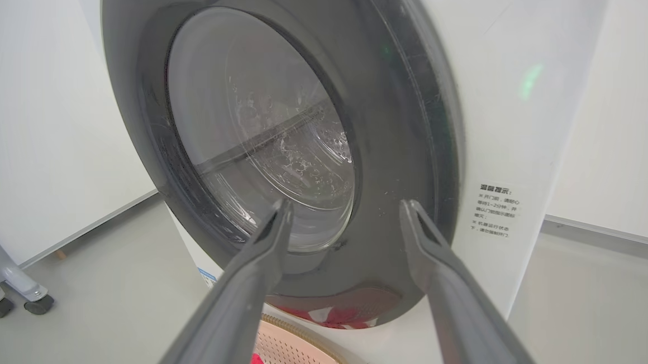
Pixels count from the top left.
the spot at <633, 224> or the door at <403, 148> in front ... door at <403, 148>
the spot at <378, 239> z-depth (inches) ... 8.9
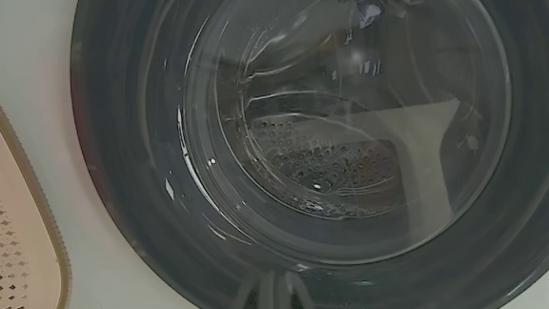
the spot at <10, 72> z-depth (inches) ... 16.9
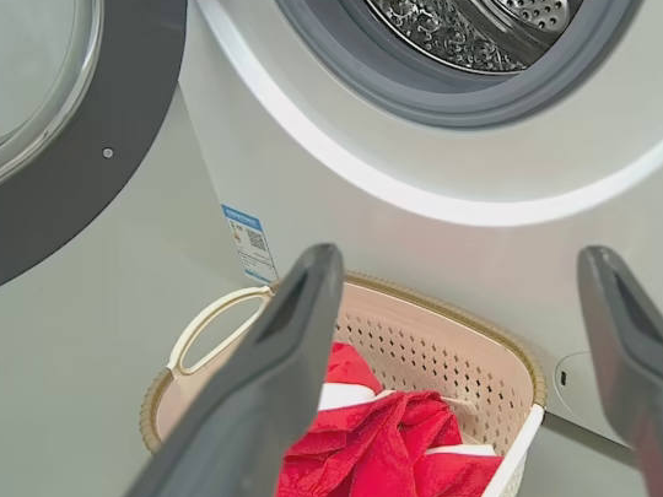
the basket at <499, 357> z-depth (inches) ... 18.9
